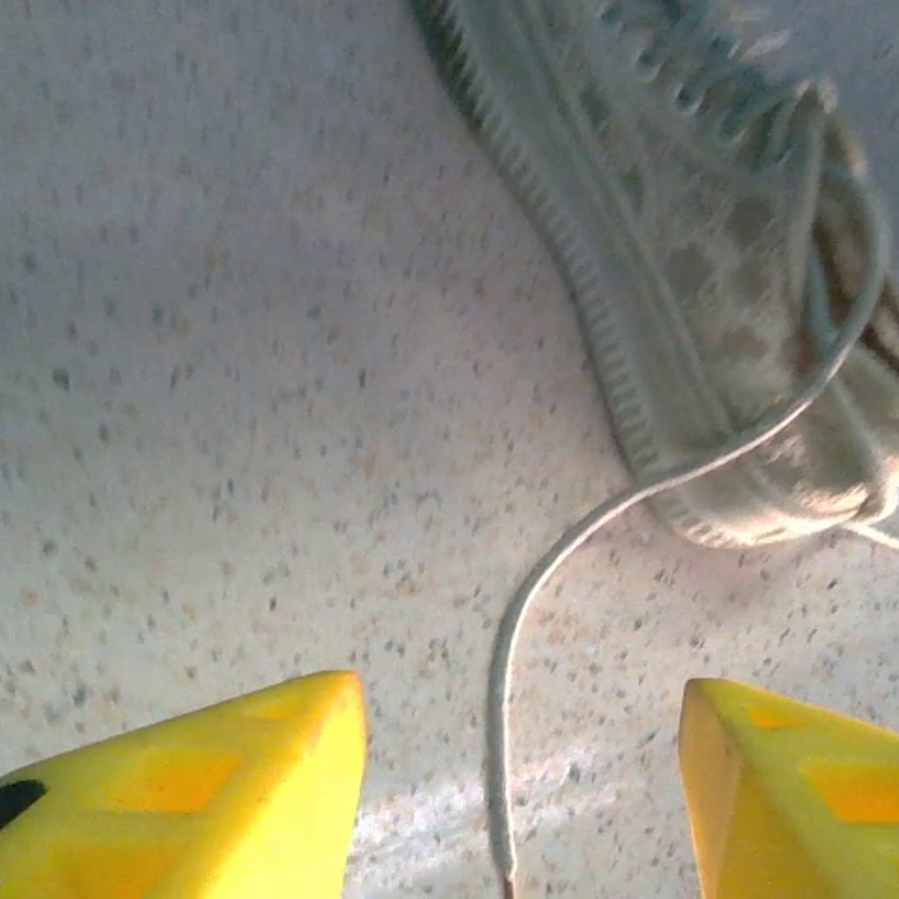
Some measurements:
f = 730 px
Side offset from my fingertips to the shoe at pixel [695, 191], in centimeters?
Something like 4.6 centimeters right.

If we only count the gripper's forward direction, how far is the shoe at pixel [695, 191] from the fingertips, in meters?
Roughly 0.142 meters ahead of the tips.

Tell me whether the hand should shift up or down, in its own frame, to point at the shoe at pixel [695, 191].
You'd move up.

